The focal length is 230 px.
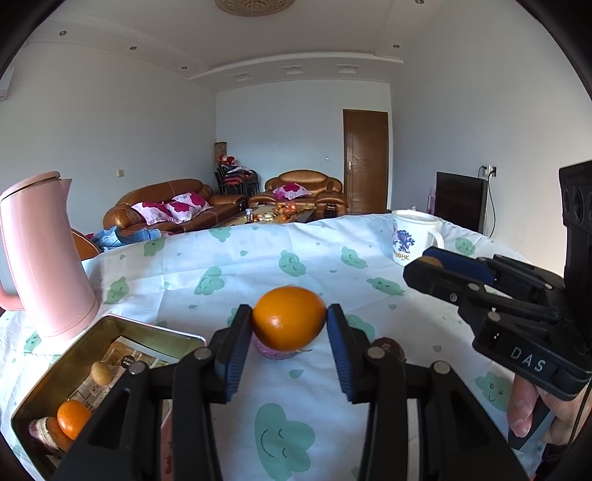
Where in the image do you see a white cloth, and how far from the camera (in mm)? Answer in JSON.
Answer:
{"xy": [296, 255], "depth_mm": 426}

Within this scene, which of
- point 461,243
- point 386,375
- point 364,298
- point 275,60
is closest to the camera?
point 386,375

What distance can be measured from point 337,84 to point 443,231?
4.400m

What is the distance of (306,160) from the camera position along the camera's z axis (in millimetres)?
4052

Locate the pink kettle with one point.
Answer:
[44,255]

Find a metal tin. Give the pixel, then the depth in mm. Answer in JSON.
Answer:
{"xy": [111, 326], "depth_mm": 192}

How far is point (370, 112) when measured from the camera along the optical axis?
352.3cm

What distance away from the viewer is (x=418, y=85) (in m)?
2.043

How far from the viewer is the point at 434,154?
2089mm

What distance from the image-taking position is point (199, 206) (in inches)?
111.21

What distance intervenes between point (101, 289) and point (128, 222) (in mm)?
2154

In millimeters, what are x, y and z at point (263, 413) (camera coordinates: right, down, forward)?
(-22, 131, 151)

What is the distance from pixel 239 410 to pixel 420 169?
328.8 cm

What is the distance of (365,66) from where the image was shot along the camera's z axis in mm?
2716

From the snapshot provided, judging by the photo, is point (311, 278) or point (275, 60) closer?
point (311, 278)

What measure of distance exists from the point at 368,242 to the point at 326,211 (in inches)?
113.16

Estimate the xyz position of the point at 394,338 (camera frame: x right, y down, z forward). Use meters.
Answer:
(0.120, 0.097, 0.226)

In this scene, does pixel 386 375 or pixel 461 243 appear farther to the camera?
pixel 461 243

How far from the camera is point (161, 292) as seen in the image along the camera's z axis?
320 mm

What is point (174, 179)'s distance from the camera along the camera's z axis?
3.111 m
